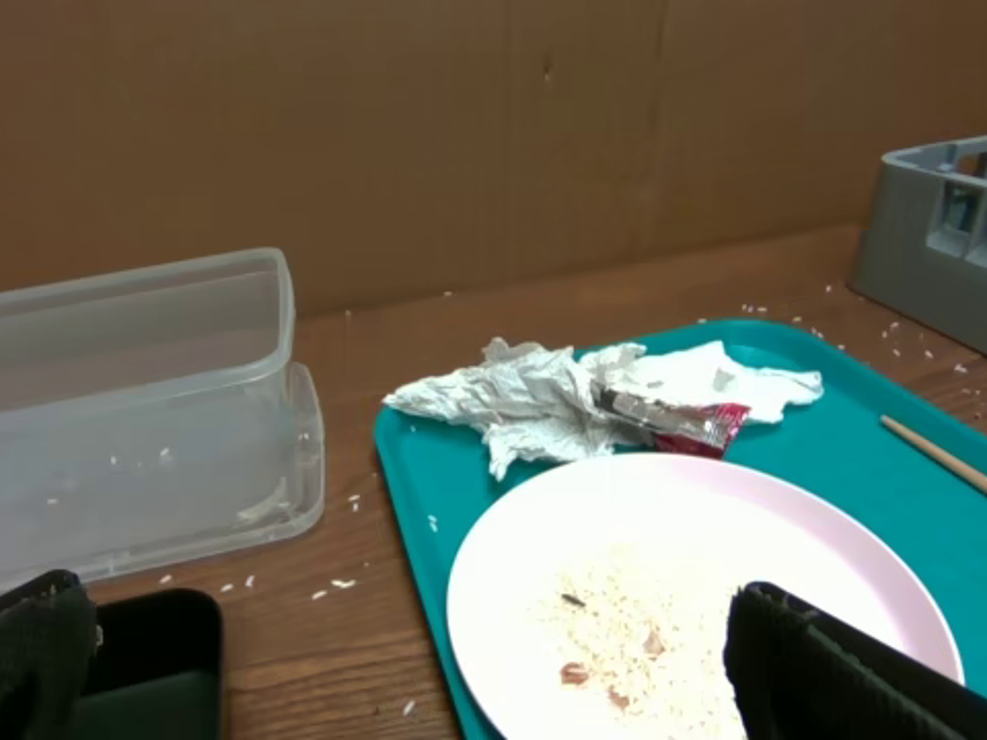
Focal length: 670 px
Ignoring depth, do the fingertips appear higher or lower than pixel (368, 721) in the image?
higher
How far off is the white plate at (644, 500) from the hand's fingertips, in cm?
26.3 centimeters
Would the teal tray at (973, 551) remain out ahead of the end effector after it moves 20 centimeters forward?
no
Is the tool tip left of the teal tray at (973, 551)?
yes
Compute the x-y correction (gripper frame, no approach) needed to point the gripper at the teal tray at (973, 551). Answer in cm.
right 25.2 centimeters, down 13.0 centimeters
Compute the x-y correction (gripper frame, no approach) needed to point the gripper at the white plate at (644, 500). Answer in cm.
right 11.5 centimeters, down 12.9 centimeters
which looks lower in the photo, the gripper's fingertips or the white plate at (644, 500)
the gripper's fingertips
